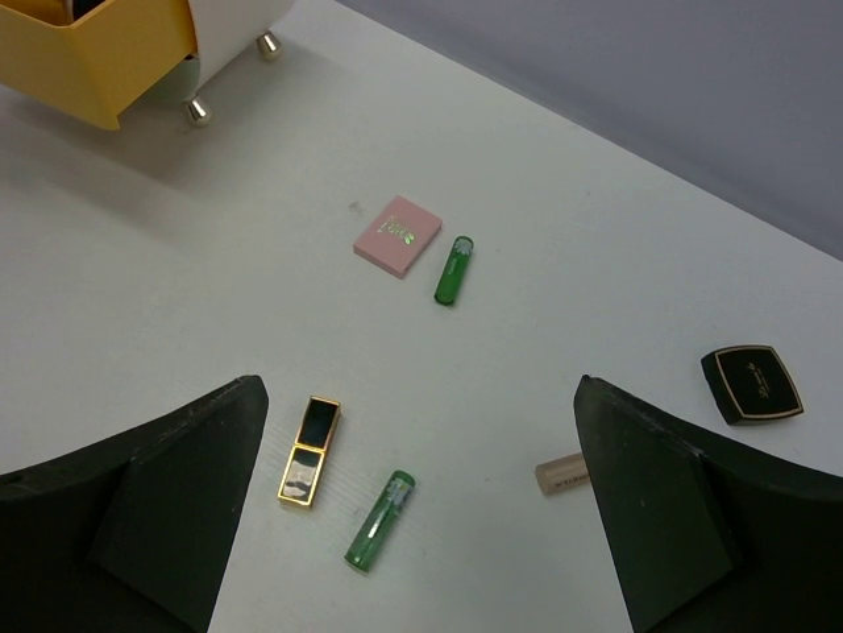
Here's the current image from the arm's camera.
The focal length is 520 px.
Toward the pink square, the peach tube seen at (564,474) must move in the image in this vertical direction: up.
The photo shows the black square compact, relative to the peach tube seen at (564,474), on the right.
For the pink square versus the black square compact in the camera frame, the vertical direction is up.
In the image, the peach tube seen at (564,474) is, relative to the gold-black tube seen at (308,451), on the right.
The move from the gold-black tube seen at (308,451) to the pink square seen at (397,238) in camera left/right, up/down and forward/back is 0.06 metres right, 0.16 metres up and 0.11 metres forward.
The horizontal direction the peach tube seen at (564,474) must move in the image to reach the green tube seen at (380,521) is left.
